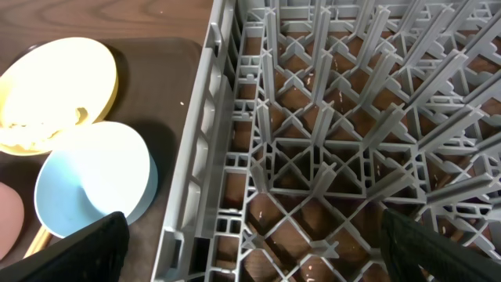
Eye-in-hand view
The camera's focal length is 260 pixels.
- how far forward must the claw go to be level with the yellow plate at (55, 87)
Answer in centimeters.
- 28.7cm from the fingertips.
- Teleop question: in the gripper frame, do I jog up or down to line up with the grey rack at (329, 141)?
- Move down.
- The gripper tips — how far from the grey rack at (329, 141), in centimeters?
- The grey rack at (329, 141) is 19.9cm away.
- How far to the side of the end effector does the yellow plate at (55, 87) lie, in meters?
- That's 0.280m to the left.
